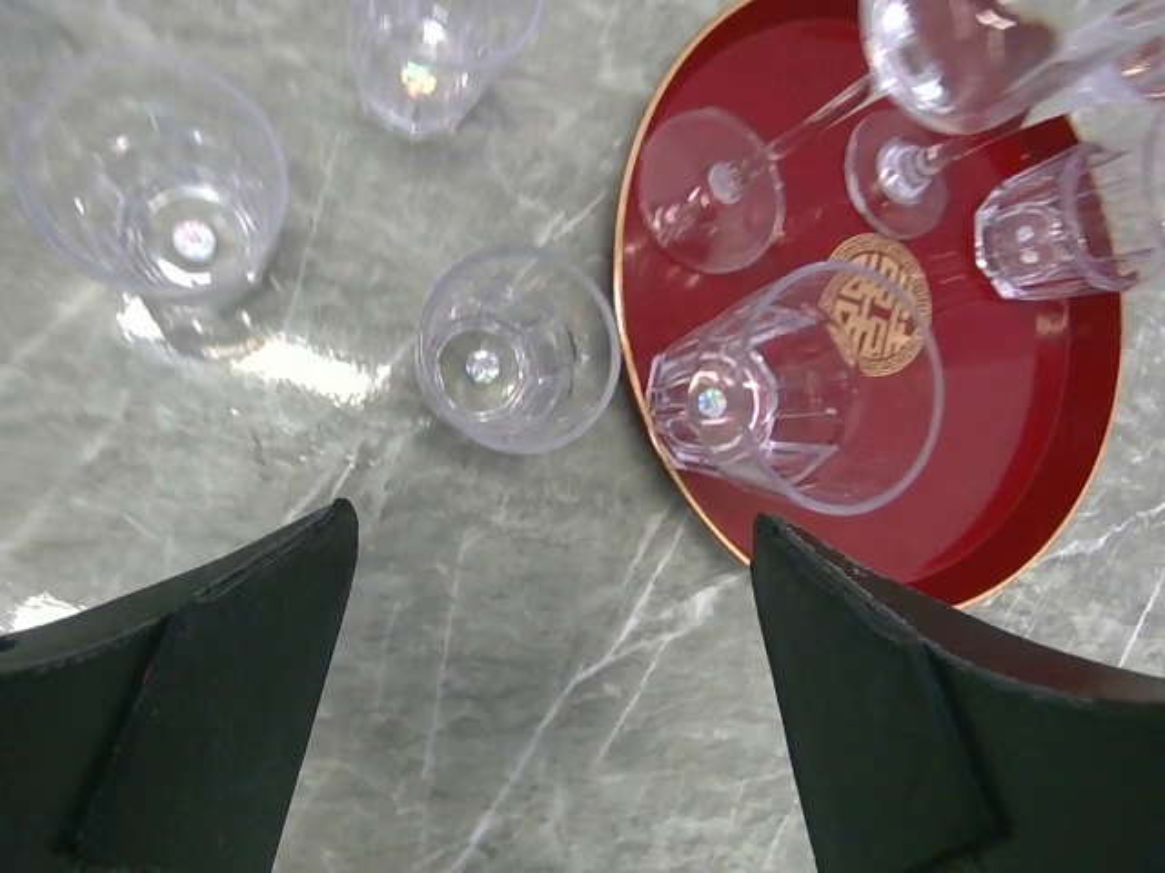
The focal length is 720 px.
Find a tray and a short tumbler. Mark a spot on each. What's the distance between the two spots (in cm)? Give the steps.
Tray: pixel (1033, 368), depth: about 39.0 cm
Short tumbler: pixel (516, 337), depth: about 28.6 cm
Difference in the image plane: about 27.6 cm
Depth difference = 39.0 - 28.6 = 10.4 cm
Total distance = sqrt(difference in the image plane^2 + depth difference^2) = sqrt(27.6^2 + 10.4^2) = 29.5 cm
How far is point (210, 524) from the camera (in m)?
0.251
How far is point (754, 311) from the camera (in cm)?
22.4
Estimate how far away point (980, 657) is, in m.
0.074
